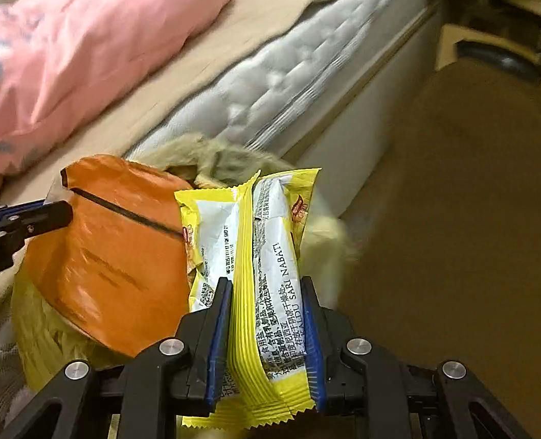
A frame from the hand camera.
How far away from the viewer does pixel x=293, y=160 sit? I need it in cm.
Pixel x=293, y=160 sits about 49 centimeters away.
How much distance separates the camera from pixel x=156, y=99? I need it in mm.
Maybe 311 millimeters.
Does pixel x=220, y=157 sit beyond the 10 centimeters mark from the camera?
yes
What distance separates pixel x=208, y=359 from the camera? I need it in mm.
Maybe 78 millimeters.
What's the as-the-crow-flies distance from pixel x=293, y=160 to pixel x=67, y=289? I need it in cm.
I get 39 centimeters.
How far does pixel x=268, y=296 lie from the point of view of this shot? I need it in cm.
It's about 12 centimeters away.
